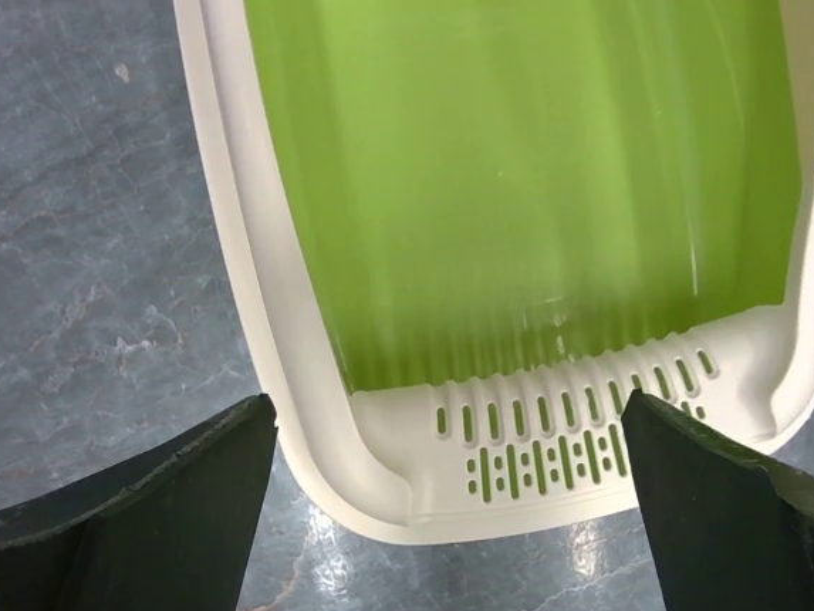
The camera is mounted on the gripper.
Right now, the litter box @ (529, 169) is 9.7 in from the gripper tips.
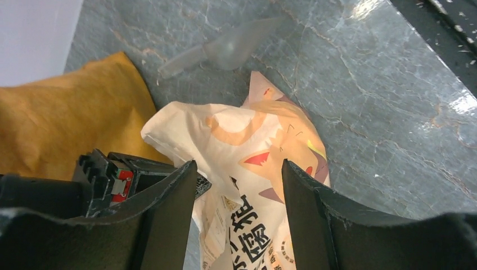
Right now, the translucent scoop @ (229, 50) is 9.8 in from the gripper tips.
